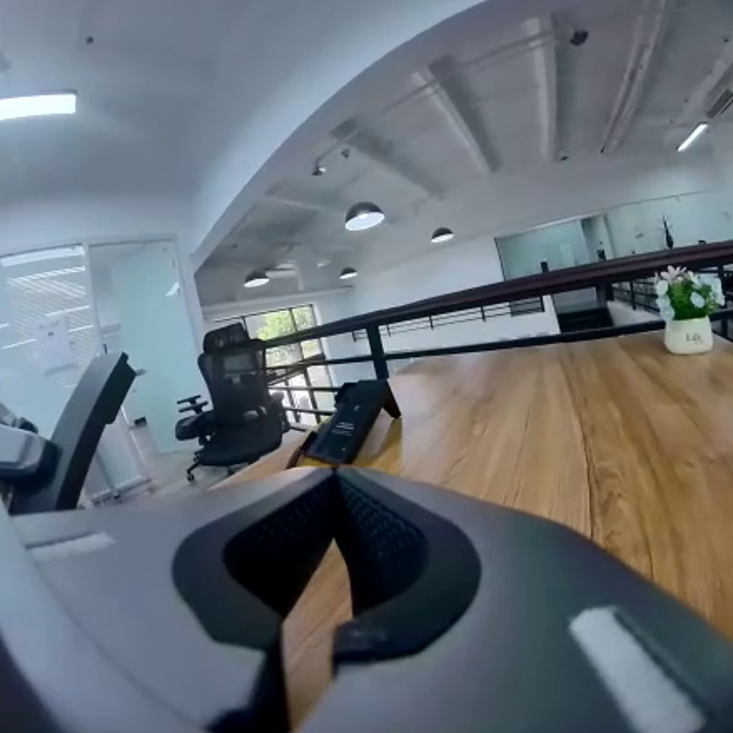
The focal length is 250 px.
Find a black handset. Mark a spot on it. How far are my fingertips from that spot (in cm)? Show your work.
Where the fingertips would meet: at (321, 460), depth: about 10.7 cm
Black handset: at (359, 401), depth: about 48.2 cm
Forward = object depth - fingertip depth = 48.2 - 10.7 = 37.5 cm
Right of the fingertips: about 5.1 cm
Down from the fingertips: about 6.3 cm
Straight-line distance = sqrt(forward^2 + right^2 + down^2) = sqrt(37.5^2 + 5.1^2 + 6.3^2) = 38.4 cm
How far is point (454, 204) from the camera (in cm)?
520.6
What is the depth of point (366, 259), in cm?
636.8
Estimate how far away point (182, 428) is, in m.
1.832
